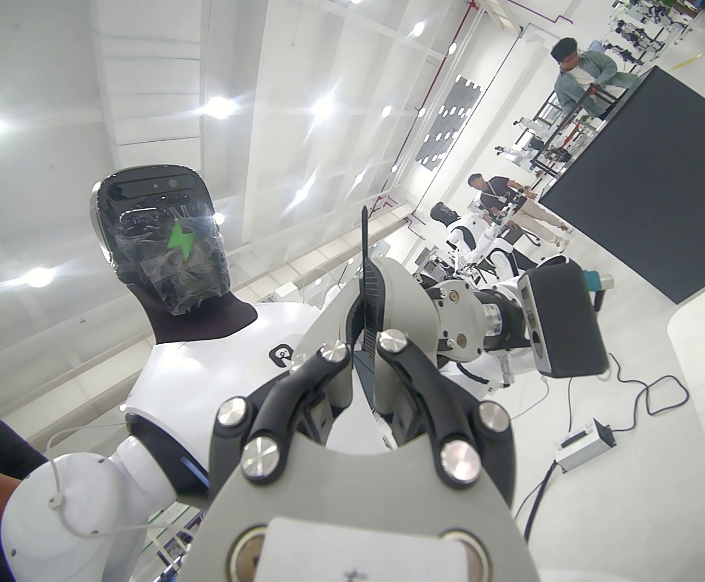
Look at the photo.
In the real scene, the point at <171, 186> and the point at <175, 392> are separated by 292 mm, point to point.
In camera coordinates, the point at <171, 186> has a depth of 391 mm.
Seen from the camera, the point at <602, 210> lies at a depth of 1223 mm.
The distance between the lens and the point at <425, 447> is 64 mm.
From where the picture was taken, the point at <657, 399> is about 1057 mm away.
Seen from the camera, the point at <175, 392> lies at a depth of 336 mm.
